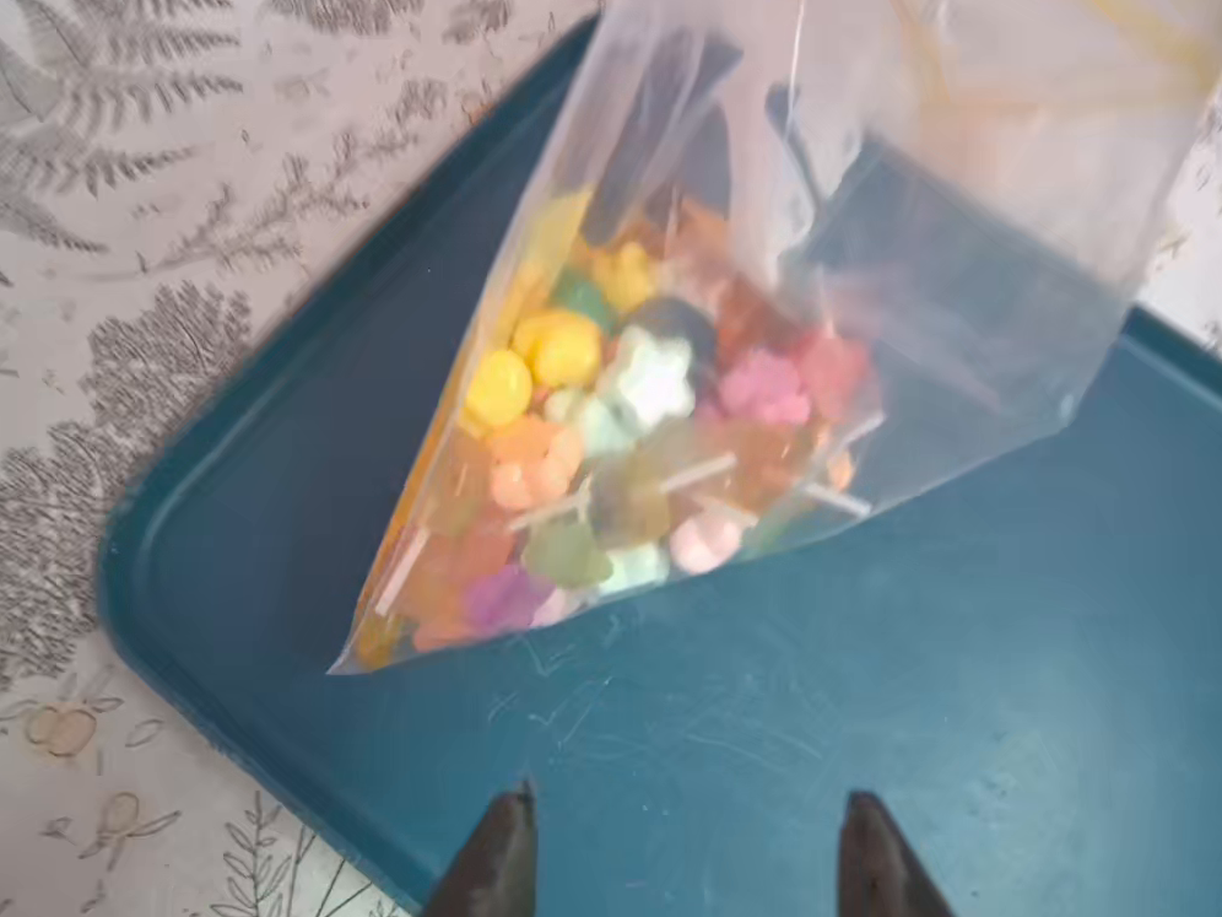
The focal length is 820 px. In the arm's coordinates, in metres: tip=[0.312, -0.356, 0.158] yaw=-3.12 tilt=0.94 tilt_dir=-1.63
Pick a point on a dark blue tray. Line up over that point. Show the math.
Dark blue tray: pixel (1161, 658)
Going straight down, the gripper lands at: (639, 808)
Error right in the image ≈ 0.163 m
Error up in the image ≈ 0.038 m
Image right, in the arm's axes = (cos(yaw), sin(yaw)) = (cos(-3.12), sin(-3.12)) = (-1.000, -0.022)
Image up, in the arm's axes = (-sin(yaw), cos(yaw)) = (0.022, -1.000)
Move = error right × image right + error up × image up = 0.163 × (-1.000, -0.022) + 0.038 × (0.022, -1.000) = (-0.162, -0.042) m
Target = tip + move = (0.312, -0.356) + (-0.162, -0.042) = (0.150, -0.398) m
Distance to move = √((-0.162)² + (-0.042)²) = 0.167 m
Lined up already (within 0.02 m)? 0.167 ≥ 0.02, so no
